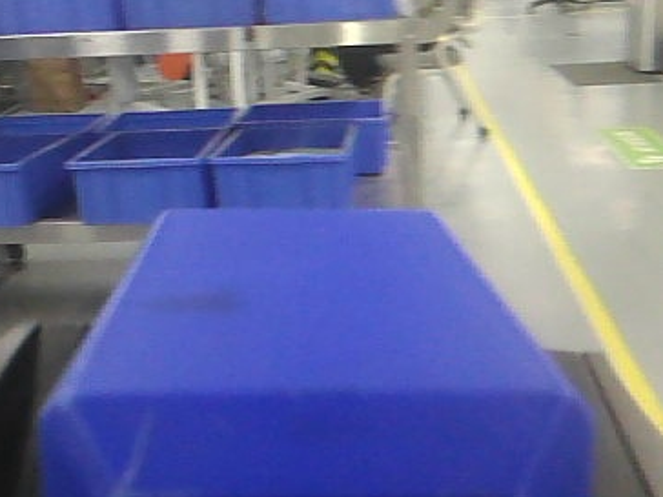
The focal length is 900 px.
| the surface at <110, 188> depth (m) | 2.2 |
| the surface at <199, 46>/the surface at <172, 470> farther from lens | surface at <199, 46> |
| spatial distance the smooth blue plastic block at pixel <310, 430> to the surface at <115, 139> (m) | 2.5 |
